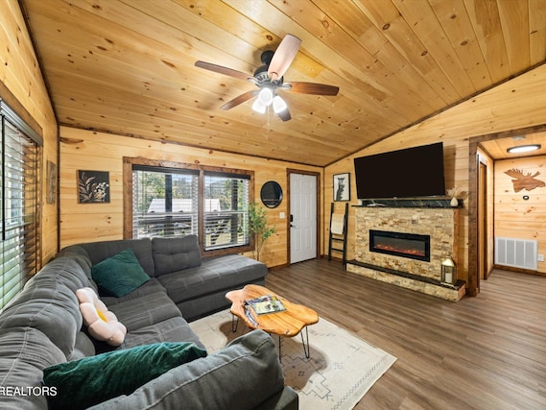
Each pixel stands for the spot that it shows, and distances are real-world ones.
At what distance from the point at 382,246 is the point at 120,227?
432 centimetres

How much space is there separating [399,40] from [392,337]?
2.93m

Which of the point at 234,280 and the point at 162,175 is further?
the point at 162,175

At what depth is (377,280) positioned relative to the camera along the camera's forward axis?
4.03 meters

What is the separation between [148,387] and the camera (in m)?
0.70

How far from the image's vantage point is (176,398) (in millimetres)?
654

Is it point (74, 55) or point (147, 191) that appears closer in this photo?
point (74, 55)

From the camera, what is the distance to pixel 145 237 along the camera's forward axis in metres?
3.29

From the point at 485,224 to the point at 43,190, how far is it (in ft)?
20.1

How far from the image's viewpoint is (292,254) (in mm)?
5142

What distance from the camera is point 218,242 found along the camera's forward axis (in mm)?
4168

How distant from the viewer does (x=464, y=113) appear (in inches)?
132

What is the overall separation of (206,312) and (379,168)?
3.65 metres

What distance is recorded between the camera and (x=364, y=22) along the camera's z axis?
6.29 ft

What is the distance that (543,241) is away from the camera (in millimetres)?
4075

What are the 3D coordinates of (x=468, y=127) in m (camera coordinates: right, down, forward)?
(2.93, -1.16, 3.36)

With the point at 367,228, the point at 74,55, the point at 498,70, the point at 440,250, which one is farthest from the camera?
the point at 367,228

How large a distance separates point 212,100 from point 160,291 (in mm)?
2236

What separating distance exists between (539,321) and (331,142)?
3639 mm

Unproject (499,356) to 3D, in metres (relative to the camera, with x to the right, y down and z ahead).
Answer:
(2.06, 1.38, 2.03)

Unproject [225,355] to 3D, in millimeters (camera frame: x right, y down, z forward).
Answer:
(-173, 547, 828)

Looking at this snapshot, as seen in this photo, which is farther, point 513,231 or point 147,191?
point 513,231

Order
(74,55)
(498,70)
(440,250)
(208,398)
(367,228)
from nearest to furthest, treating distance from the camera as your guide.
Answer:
(208,398), (74,55), (498,70), (440,250), (367,228)
